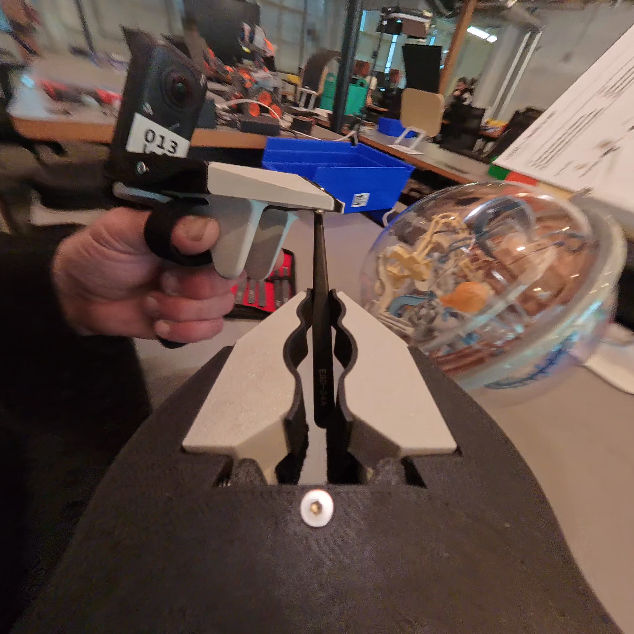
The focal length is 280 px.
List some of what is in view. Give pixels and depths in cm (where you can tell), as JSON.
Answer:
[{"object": "blue bin", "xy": [333, 171], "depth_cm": 53.5}, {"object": "clear maze ball", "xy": [490, 288]}, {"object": "grey bench", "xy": [562, 470], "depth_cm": 25.5}]

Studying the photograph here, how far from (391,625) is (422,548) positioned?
0.011 meters

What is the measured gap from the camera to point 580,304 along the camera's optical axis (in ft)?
0.502

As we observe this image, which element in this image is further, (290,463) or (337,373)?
(337,373)

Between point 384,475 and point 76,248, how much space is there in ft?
0.701

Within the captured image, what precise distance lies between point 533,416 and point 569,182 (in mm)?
329

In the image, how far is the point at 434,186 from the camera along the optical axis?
72.22 inches

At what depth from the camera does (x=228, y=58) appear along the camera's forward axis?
4.362m

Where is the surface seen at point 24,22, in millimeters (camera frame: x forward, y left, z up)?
(3070, 3173, 3213)

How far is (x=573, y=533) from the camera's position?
0.712ft

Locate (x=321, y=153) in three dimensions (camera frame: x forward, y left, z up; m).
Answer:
(0.721, -0.013, 0.425)

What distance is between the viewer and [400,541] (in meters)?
0.045

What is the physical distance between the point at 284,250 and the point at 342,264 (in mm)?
100

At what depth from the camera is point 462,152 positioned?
87.26 inches

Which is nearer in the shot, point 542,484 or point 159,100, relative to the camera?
point 159,100

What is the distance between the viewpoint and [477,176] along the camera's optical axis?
1682mm

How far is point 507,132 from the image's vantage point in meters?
2.322

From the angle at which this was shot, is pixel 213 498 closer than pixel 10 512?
Yes
